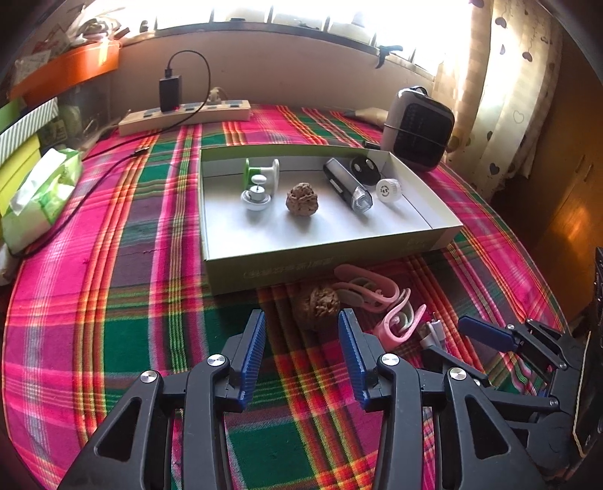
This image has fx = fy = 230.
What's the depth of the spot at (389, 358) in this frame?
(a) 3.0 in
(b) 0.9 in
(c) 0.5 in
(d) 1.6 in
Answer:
a
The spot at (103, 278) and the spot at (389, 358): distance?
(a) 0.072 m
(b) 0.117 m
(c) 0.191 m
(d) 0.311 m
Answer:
c
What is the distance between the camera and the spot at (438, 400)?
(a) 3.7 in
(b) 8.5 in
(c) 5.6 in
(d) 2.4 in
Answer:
d
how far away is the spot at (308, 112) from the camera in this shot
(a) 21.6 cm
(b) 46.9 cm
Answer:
b
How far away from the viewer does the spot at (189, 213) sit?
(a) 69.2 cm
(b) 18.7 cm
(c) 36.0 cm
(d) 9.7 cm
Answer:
b
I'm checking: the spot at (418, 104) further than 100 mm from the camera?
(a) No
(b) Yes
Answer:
b
